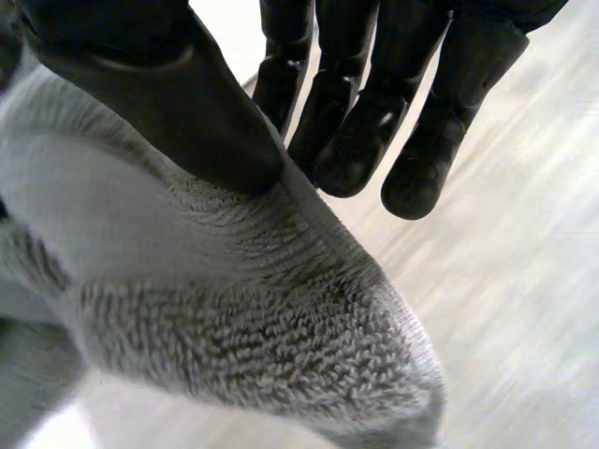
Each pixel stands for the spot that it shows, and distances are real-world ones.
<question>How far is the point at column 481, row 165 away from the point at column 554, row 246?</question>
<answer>Taking depth into account, the point at column 481, row 165 and the point at column 554, row 246 are 18.1 centimeters apart.</answer>
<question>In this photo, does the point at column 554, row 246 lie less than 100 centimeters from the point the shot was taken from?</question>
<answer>Yes.</answer>
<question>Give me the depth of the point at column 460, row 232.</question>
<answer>Seen from the camera, the point at column 460, row 232 lies at a depth of 61.9 centimeters.</answer>
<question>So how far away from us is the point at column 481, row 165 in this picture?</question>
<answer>From the lens, the point at column 481, row 165 is about 66.0 centimeters away.</answer>
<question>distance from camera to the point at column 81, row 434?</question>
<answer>The z-distance from the camera to the point at column 81, row 434 is 61.9 centimeters.</answer>
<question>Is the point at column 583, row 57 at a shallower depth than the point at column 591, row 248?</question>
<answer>No.</answer>
